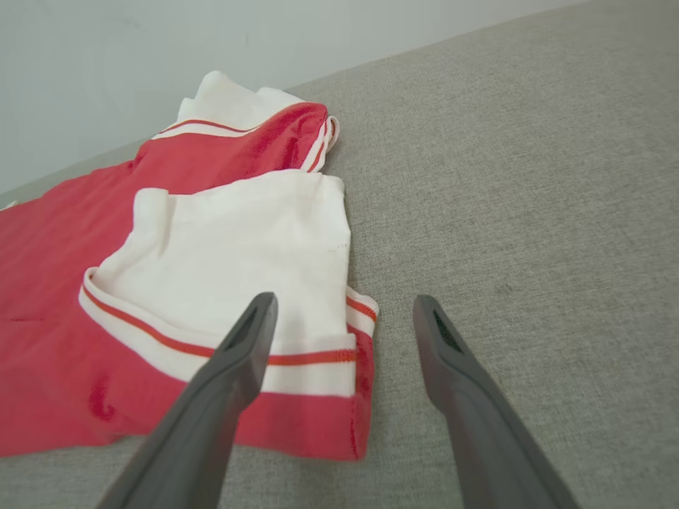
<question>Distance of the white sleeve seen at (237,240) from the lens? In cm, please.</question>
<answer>~16.8 centimetres</answer>
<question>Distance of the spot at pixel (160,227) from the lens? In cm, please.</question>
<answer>~17.9 centimetres</answer>
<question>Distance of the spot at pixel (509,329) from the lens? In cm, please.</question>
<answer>~12.9 centimetres</answer>
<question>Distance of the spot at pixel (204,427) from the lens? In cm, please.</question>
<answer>~6.7 centimetres</answer>
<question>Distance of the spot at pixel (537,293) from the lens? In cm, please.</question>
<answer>~13.4 centimetres</answer>
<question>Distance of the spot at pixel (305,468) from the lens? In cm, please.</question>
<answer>~12.3 centimetres</answer>
